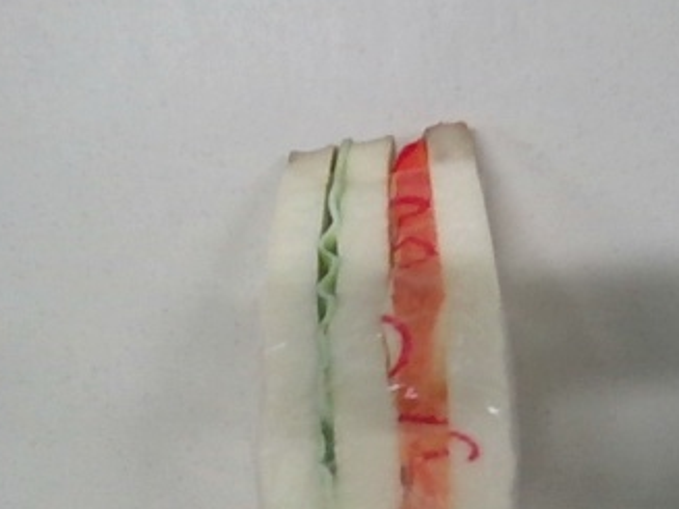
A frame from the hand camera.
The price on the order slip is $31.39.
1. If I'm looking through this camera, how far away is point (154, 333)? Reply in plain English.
The camera is separated from point (154, 333) by 22.4 centimeters.
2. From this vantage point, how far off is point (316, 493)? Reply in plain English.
The camera is separated from point (316, 493) by 14.3 centimeters.
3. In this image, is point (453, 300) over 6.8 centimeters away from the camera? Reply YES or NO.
YES.
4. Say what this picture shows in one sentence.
The picture shows what looks like a layered sandwich in clear wrapping on a pale surface.
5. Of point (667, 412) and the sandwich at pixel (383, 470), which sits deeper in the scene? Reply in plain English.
Seen from the camera, of point (667, 412) and the sandwich at pixel (383, 470) the further one is point (667, 412).
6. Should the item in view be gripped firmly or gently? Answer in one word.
Gently
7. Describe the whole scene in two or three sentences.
A sandwich-like item with three pale layers lies on a plain, light surface, with a wavy green layer and an orange-red layer between them. It seems to be covered in clear wrapping with red markings on it. The lower end is cut off by the edge of the photo, and there is a soft shadow to the right.
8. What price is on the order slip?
$31.39
